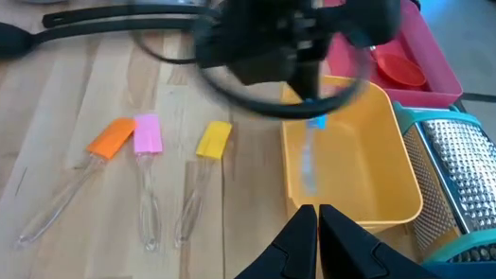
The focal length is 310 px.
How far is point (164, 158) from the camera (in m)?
0.378
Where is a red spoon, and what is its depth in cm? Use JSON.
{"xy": [398, 69], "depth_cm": 54.8}
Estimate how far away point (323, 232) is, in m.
0.090
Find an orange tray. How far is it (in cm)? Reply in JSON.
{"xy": [366, 183], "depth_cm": 41.6}
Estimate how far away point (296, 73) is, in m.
0.297
